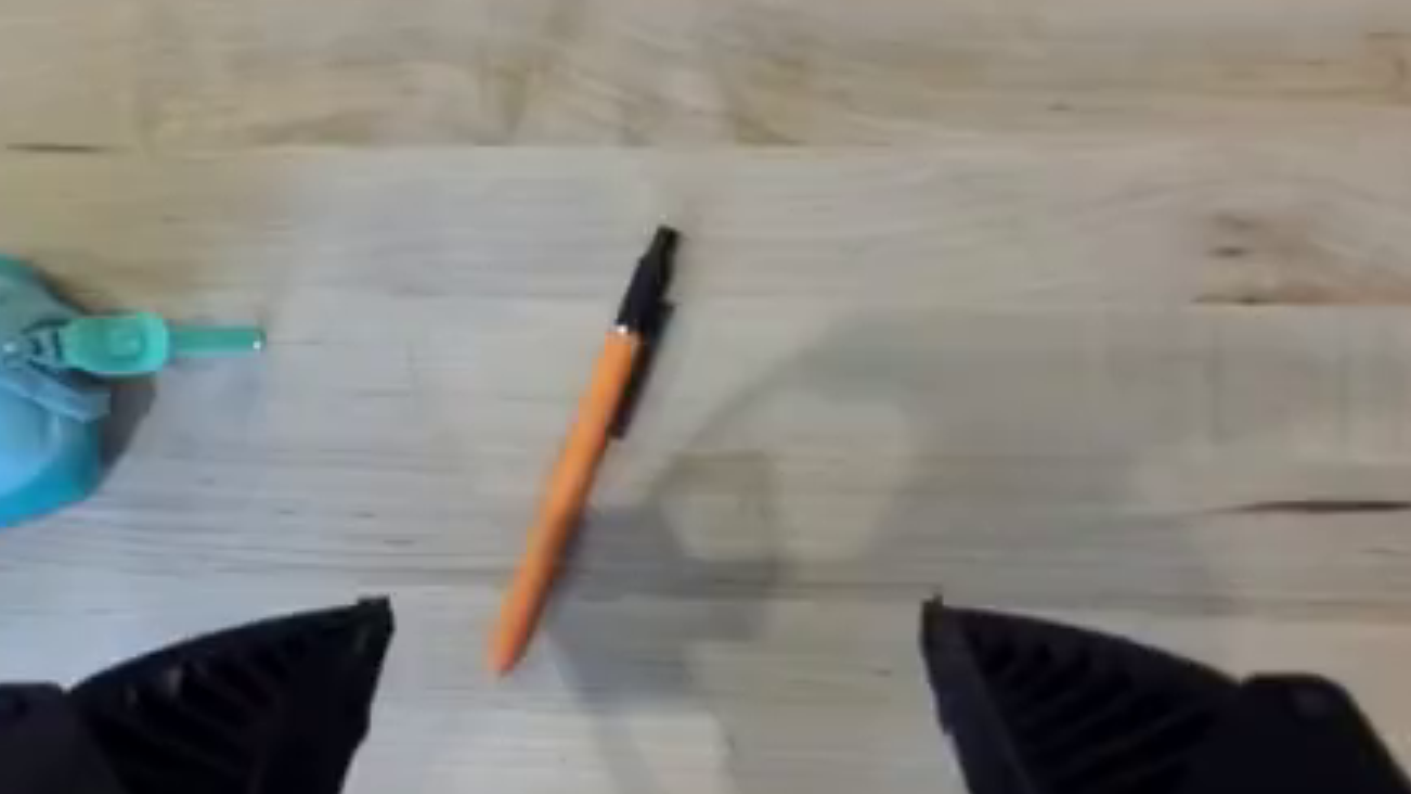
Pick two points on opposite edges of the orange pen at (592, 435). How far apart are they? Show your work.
Physical size: about 14.4 cm
Edge pixels: (496, 672), (675, 235)
Apparent size = sqrt((675 - 496)^2 + (672 - 235)^2) = 472 px
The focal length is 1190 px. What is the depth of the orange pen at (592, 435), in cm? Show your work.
Distance = focal length * physical size / apparent size = 1190 * 14.4 / 472 = 36.3 cm
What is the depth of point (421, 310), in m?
0.37
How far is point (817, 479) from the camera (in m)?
0.36
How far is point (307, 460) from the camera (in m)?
0.38
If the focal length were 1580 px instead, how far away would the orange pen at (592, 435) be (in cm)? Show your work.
Distance = focal length * physical size / apparent size = 1580 * 14.4 / 472 = 48.2 cm
